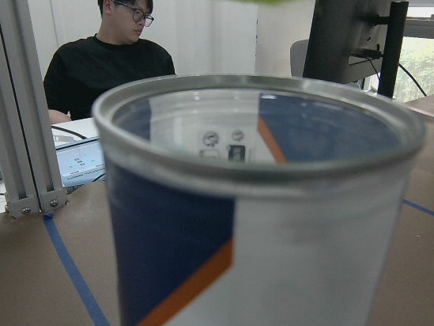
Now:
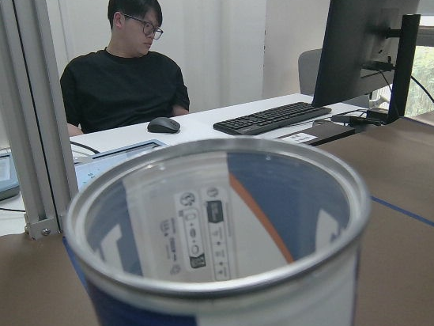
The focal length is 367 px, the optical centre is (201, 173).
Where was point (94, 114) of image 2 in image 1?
[83, 101]
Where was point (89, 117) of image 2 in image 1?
[78, 104]
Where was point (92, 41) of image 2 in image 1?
[82, 29]
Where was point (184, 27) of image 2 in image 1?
[176, 15]
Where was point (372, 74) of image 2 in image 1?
[361, 62]
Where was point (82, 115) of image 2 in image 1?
[71, 103]
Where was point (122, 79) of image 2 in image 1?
[111, 66]
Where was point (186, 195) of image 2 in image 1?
moved
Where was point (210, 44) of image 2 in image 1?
[202, 33]
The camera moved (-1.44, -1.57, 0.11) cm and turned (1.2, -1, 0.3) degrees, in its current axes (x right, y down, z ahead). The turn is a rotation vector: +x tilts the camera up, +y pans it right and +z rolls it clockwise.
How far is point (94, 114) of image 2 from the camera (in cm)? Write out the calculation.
Match in image 1: (83, 101)
Lens distortion: small
Without the rotation = (83, 101) rotated by (-1.2, 1, -0.3) degrees = (90, 110)
Parallax in x = 90 - 94 = -4 px, too small to triangulate
Depth ≈ 141.7 cm
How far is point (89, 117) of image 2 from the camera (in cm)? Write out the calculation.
Match in image 1: (78, 104)
Lens distortion: small
Without the rotation = (78, 104) rotated by (-1.2, 1, -0.3) degrees = (85, 113)
Parallax in x = 85 - 89 = -4 px, too small to triangulate
Depth ≈ 142.7 cm
